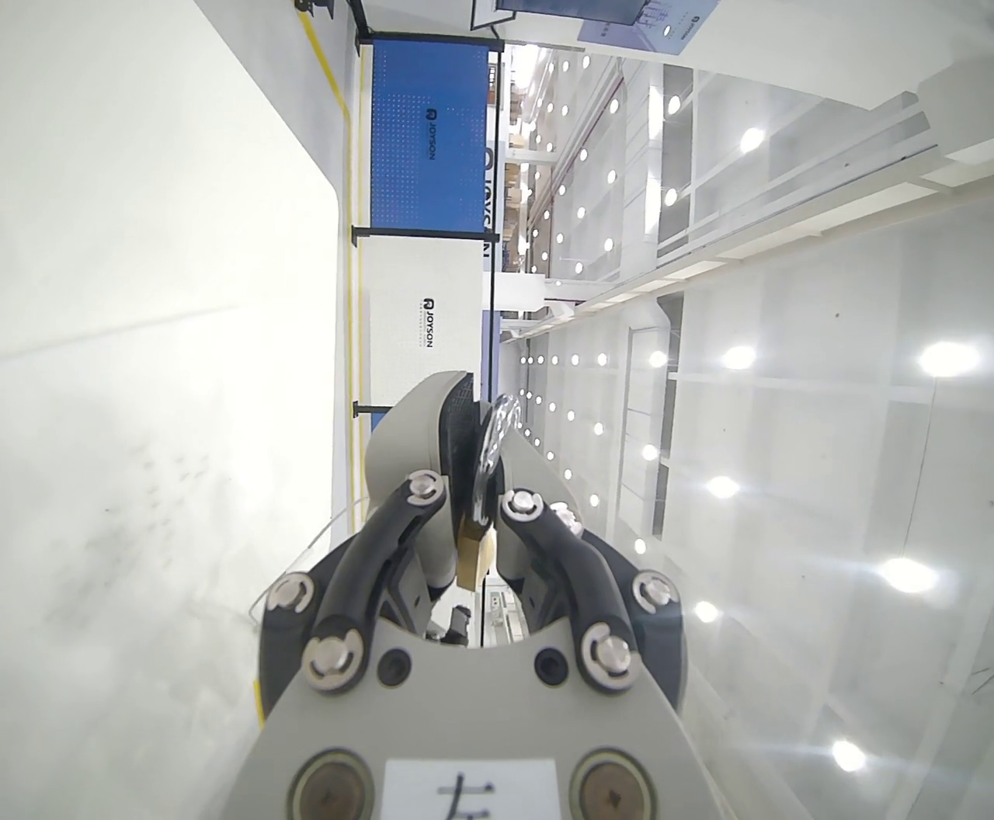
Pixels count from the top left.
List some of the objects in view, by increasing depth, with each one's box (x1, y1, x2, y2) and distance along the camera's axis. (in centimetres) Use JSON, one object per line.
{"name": "blue partition panel", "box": [370, 40, 488, 231], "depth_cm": 265.1}
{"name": "white partition panel", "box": [361, 237, 481, 405], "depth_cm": 293.1}
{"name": "ceiling light", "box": [832, 740, 867, 773], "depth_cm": 320.0}
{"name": "ceiling light", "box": [740, 127, 766, 154], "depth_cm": 390.8}
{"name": "ceiling light", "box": [721, 346, 756, 370], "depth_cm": 443.0}
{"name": "ceiling light", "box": [706, 476, 740, 499], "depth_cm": 458.0}
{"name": "ceiling light", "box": [694, 601, 720, 624], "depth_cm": 474.0}

